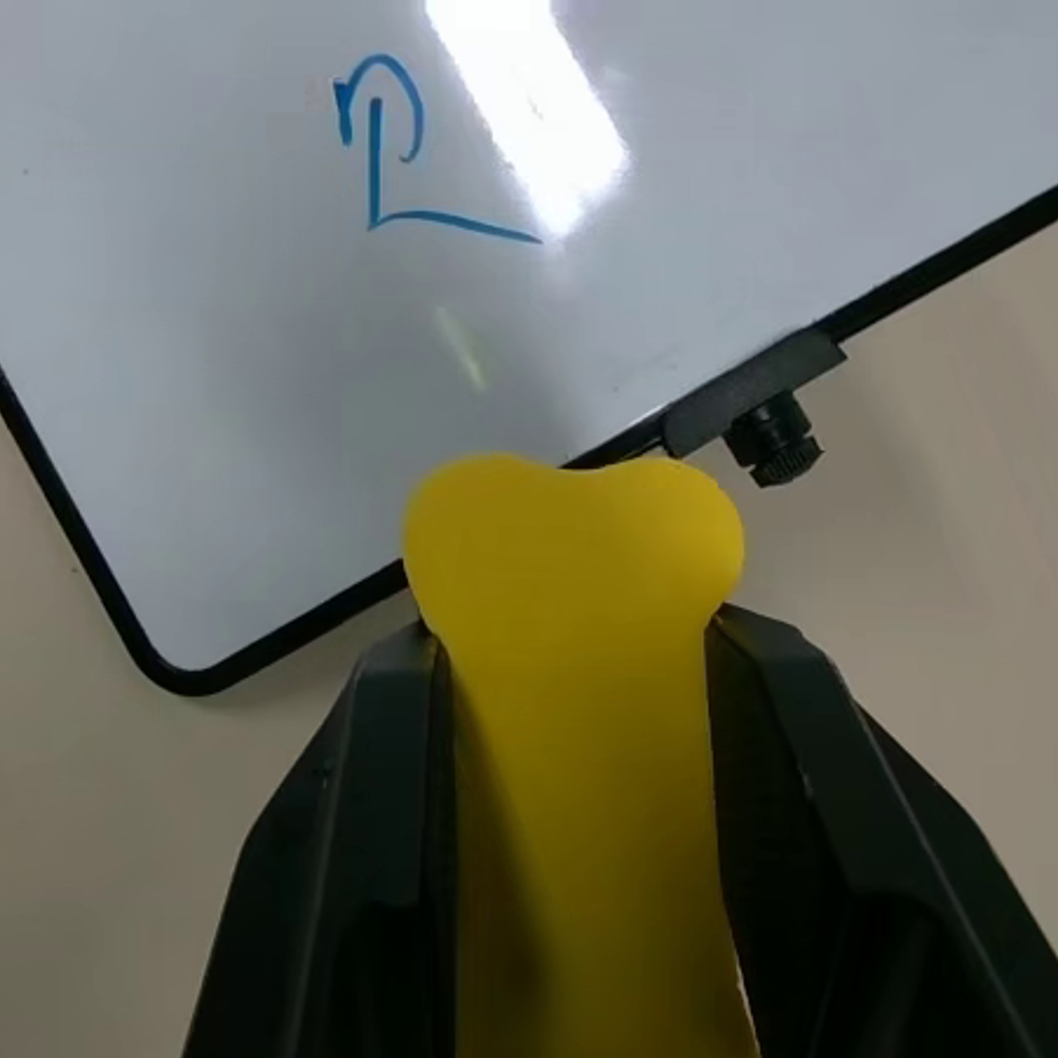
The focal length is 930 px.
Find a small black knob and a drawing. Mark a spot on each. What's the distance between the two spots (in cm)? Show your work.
Small black knob: pixel (770, 444), depth ≈ 15.9 cm
Drawing: pixel (390, 64), depth ≈ 16.6 cm
Offset in the image plane ≈ 9.6 cm
Depth offset = 16.6 - 15.9 = 0.7 cm
Distance = √(offset in the image plane² + depth offset²) = √(9.6² + 0.7²) = 9.6 cm
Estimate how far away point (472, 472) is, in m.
0.090
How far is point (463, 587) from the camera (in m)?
0.089
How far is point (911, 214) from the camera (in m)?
0.160
